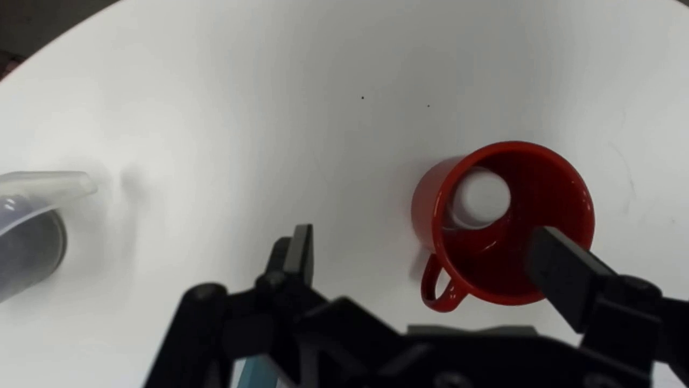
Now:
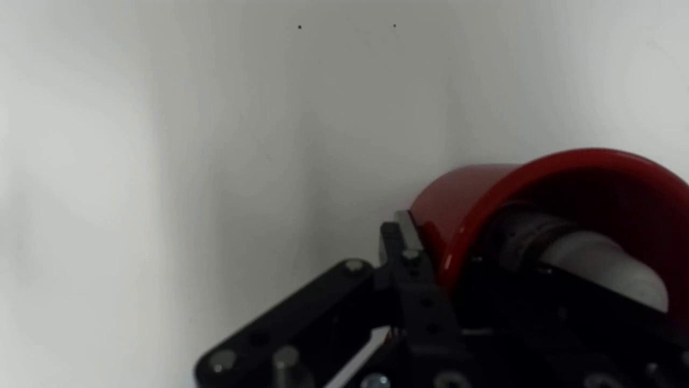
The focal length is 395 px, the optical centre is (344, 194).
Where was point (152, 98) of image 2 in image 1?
[258, 132]
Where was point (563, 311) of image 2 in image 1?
on the gripper
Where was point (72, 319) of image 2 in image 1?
[190, 268]
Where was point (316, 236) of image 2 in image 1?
[352, 242]
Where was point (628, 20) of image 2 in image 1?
[599, 127]
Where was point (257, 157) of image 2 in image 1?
[322, 183]
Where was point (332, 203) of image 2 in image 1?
[367, 222]
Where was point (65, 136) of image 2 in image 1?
[199, 149]
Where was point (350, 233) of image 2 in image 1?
[375, 243]
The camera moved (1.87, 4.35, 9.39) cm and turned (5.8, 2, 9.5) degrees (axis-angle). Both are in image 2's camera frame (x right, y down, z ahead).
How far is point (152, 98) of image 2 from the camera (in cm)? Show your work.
Match in image 1: (258, 132)
Lens distortion: small
Without the rotation = (258, 132) rotated by (-5.8, -2, -9.5) degrees = (239, 188)
Disparity in y = 188 - 98 = 90 px
Pixels from centre = 188 - 194 = -6 px
Depth = (focal length × move down - pixels from centre × move ahead) / disparity = (395 × 4.35 - (-6) × 9.39) / 90 = (1718.25 - (-56.34)) / 90 = 1774.59 / 90 = 19.7 cm
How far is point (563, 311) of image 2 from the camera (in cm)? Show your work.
Match in image 1: it moves with the camera, so can't triangulate
Depth ≈ 11.2 cm
